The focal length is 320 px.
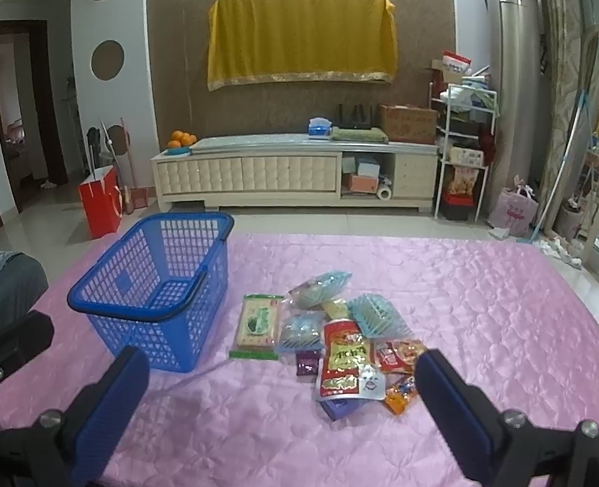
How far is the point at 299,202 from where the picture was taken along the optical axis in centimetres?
183.3

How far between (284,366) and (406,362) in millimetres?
159

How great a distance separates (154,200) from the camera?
6.900 feet

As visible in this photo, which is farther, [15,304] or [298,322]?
[15,304]

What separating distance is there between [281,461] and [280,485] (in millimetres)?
29

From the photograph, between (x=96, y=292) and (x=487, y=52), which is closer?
(x=96, y=292)

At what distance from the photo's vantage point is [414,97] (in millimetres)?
1804

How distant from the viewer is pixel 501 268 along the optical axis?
583 millimetres

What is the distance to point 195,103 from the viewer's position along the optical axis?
1879 mm

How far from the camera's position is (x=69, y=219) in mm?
1915

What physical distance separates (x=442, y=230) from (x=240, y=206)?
3.887ft

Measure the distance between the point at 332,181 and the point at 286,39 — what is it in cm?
90.3

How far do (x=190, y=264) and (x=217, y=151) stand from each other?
51.30 inches

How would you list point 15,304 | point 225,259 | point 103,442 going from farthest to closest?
point 15,304, point 225,259, point 103,442

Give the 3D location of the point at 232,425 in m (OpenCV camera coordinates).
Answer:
(-0.073, 0.204, 0.312)

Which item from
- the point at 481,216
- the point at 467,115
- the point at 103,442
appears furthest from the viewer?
the point at 481,216

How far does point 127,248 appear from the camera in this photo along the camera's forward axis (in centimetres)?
44.6

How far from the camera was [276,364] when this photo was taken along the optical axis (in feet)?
1.300

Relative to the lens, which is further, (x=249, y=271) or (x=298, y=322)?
(x=249, y=271)

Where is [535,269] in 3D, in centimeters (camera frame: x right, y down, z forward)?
(53.5, 5.2, 57.4)

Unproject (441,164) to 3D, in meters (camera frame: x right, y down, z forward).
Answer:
(0.814, -0.455, 1.661)

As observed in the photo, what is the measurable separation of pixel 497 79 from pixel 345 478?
2.052 m

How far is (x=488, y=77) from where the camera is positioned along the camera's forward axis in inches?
58.43
